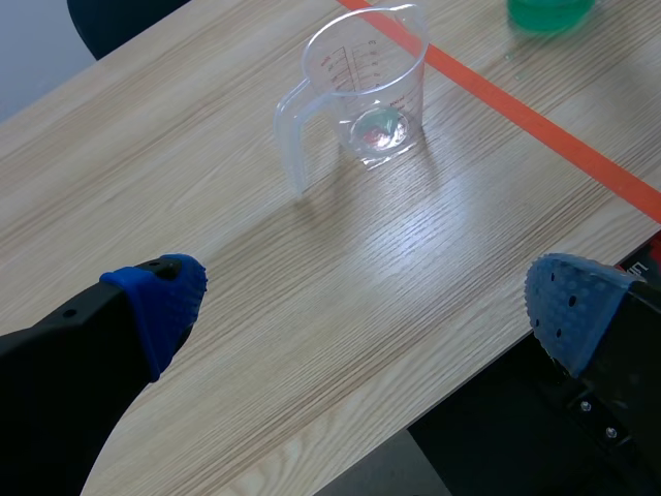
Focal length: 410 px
Of the two, pixel (51, 119) and pixel (33, 257), the one nearest the camera is pixel (33, 257).
The z-distance from the camera to pixel (348, 56) is 332 millimetres.
From the lens, pixel (365, 319) is about 289 millimetres away.
Measured in 3D, the distance from pixel (377, 98) to pixel (51, 119) is 452 millimetres.
The picture puts pixel (377, 98) at a depth of 282 millimetres.
